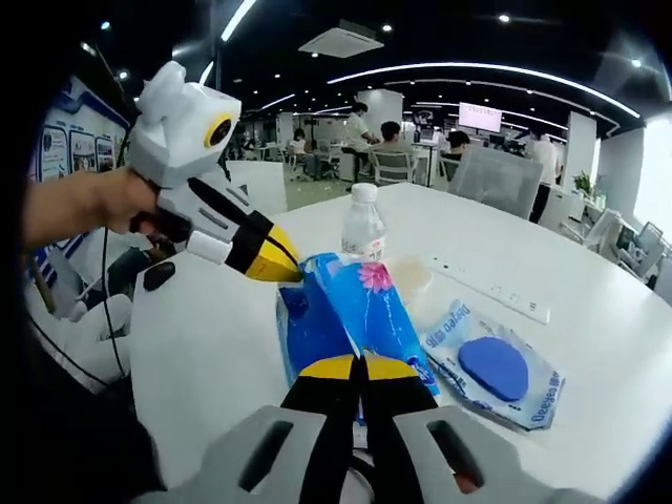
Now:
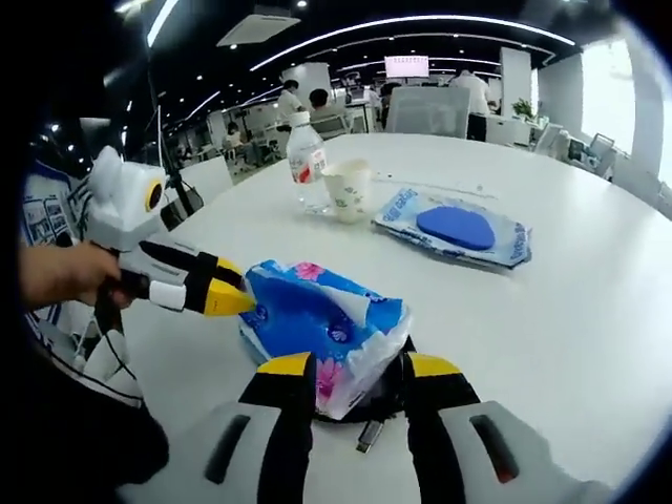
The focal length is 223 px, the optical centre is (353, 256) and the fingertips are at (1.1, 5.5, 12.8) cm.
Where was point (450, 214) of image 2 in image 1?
[495, 350]
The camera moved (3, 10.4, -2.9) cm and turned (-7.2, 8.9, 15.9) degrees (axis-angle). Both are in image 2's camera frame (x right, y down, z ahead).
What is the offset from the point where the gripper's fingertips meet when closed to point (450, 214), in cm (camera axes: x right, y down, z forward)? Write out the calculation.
Same point in image 1: (495, 350)
Lens distortion: too large to triangulate
Depth by eye ≈ 29.8 cm
Right of the camera ≈ 14.1 cm
Down from the camera ≈ -6.0 cm
From the fingertips = (right, down, depth) - fingertips = (14.1, -6.0, 29.8) - (1.1, 5.5, 12.8) = (13.0, -11.5, 17.0) cm
Between the fingers? no
